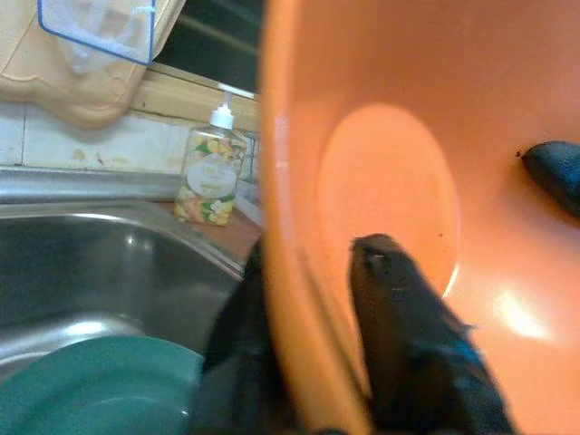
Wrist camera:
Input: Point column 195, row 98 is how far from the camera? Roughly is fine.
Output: I'd say 58 cm.
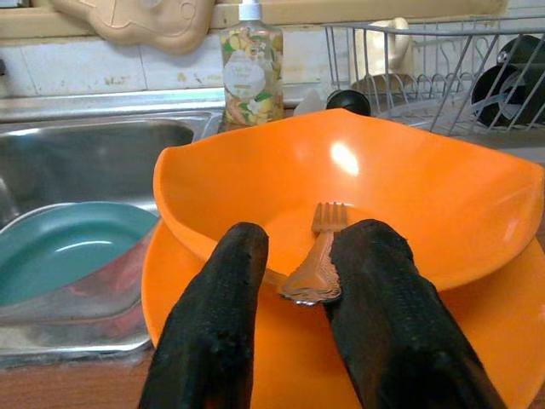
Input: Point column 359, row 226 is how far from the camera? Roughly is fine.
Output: I'd say 9 cm.
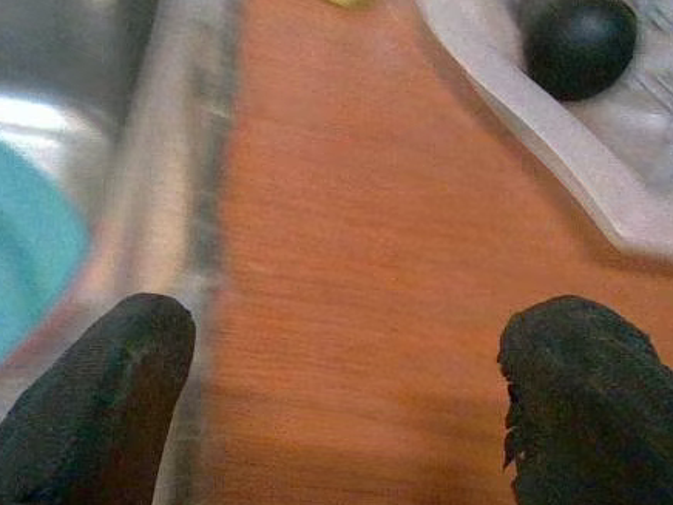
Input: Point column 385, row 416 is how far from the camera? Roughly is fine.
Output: I'd say 16 cm.
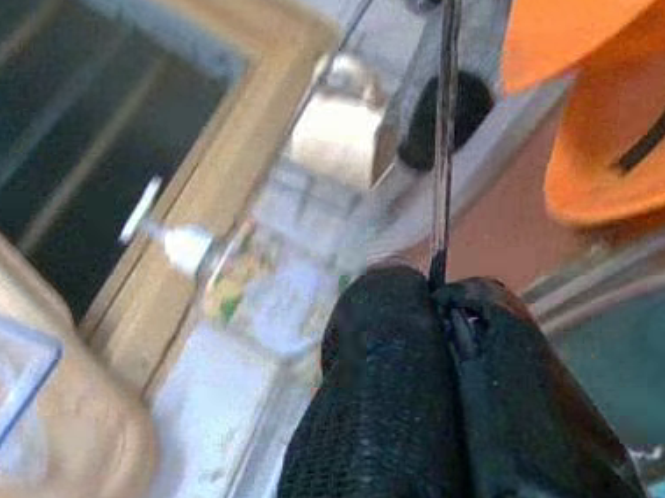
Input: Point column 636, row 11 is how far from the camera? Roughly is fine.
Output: I'd say 21 cm.
